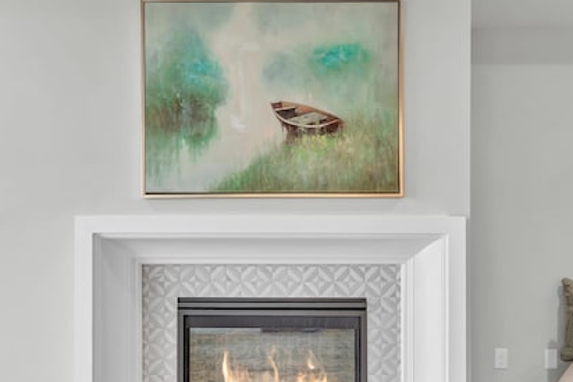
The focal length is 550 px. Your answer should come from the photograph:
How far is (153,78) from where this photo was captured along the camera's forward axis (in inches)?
95.0

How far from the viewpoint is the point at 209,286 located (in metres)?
2.49

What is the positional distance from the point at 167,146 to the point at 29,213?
2.28 feet

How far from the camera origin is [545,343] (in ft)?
10.6

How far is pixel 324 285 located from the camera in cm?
252

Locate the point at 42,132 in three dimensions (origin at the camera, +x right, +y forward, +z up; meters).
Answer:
(-1.10, 2.41, 0.26)

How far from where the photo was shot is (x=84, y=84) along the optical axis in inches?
95.5

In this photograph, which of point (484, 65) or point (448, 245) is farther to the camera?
point (484, 65)

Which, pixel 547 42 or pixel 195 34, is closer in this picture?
pixel 195 34

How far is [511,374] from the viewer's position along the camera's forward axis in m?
3.23

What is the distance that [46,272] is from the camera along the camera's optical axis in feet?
7.86

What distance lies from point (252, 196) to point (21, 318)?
1182mm

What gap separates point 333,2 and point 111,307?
5.47 ft

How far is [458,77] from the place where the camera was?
8.18 ft

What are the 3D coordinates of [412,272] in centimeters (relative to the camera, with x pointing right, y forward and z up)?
(57, 248, -37)

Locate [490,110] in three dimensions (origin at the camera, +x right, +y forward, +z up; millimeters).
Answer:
(1182, 3263, 466)

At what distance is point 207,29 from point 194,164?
60 centimetres

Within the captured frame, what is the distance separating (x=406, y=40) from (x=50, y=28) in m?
1.59

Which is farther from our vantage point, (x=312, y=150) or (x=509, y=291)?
(x=509, y=291)

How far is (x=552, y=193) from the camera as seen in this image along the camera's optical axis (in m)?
3.27

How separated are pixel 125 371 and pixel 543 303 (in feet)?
7.86
